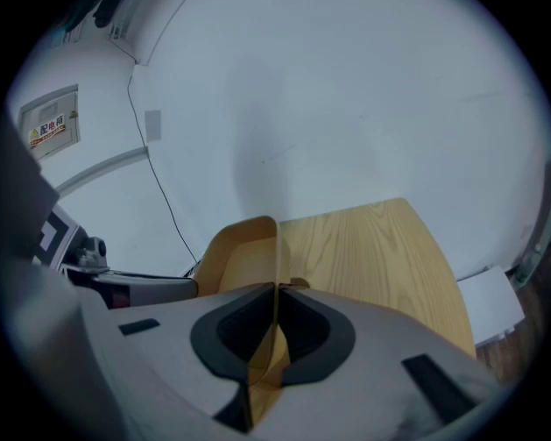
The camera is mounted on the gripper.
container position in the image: (240, 254)
